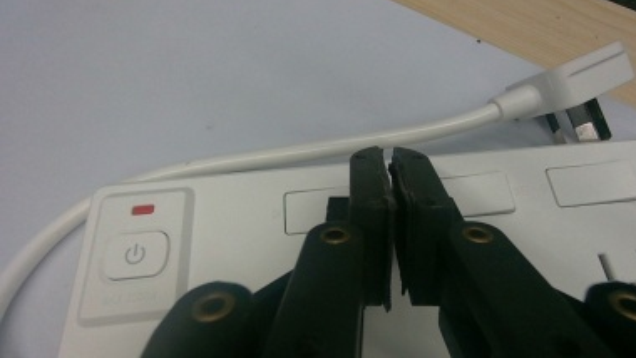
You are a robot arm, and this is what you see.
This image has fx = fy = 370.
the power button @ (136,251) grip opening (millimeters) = 12
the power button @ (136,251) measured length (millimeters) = 18
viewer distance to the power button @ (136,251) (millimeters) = 106
